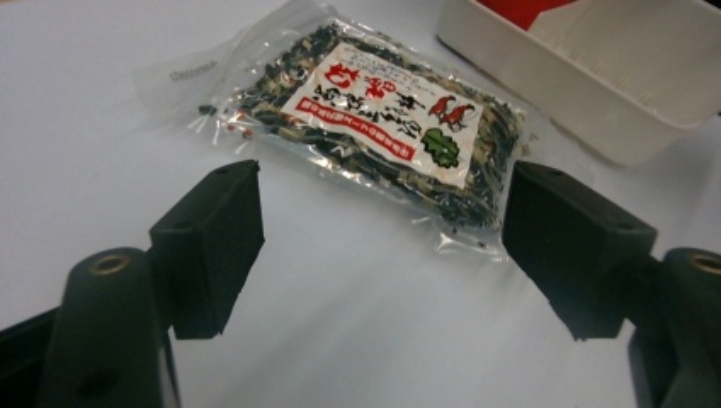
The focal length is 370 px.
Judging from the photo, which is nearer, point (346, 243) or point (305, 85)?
point (346, 243)

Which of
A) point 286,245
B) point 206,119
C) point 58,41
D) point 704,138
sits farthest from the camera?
point 704,138

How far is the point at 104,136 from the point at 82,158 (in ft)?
0.058

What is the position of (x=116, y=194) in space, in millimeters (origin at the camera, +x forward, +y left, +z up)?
(182, 121, 5)

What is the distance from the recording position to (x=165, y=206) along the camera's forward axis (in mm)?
184

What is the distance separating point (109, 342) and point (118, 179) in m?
0.165

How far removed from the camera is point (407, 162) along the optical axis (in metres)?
0.221

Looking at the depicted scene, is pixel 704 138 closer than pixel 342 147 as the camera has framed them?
No

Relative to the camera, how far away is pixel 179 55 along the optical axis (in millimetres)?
253

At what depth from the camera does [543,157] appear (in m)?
0.266

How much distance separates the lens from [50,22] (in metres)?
0.241

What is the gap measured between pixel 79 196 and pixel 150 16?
166 millimetres

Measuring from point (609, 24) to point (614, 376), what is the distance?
1.072ft

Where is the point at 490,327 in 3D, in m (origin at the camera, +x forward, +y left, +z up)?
(0.189, -0.067, -0.063)

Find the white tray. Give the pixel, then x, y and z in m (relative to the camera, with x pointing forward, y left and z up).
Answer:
(587, 109), at (0.284, -0.176, 0.073)

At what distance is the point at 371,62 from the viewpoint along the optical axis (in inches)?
10.90

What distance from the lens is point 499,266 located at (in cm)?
21.4

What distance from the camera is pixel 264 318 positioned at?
164 mm
